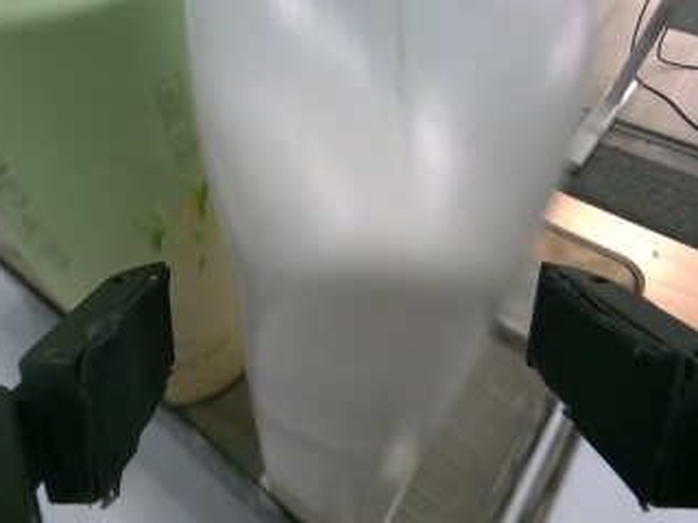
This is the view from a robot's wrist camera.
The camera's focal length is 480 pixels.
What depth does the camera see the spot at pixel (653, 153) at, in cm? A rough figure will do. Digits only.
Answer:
138
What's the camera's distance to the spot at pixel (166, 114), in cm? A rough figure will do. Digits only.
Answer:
11
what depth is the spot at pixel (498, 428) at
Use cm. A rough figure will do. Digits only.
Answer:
23
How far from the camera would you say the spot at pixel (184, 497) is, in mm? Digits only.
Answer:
198
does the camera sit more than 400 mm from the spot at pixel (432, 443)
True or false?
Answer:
false
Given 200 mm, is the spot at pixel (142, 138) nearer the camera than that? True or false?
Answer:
true
